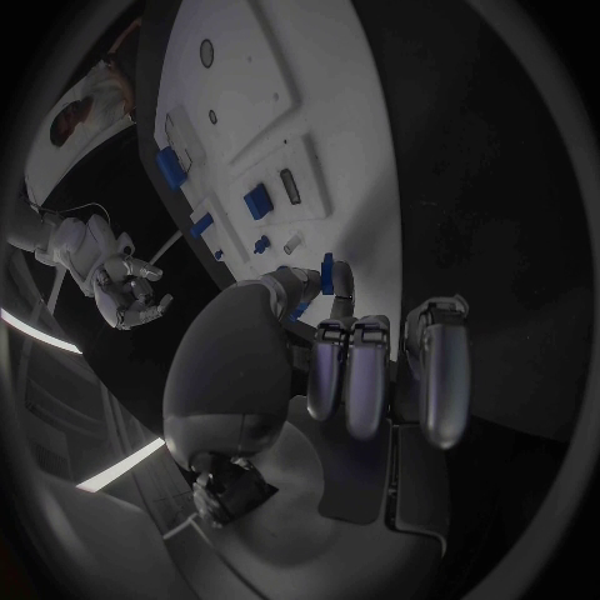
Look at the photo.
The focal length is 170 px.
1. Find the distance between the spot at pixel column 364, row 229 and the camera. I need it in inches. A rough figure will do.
approx. 5 inches
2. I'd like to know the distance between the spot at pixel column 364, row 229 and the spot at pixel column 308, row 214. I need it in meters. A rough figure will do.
approx. 0.04 meters
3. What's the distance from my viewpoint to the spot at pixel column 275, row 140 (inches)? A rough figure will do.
approx. 4 inches
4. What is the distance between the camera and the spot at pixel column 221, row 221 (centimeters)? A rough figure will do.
approx. 22 centimeters
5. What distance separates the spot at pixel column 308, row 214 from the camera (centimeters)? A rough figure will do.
approx. 13 centimeters
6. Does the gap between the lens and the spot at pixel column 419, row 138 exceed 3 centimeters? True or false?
true
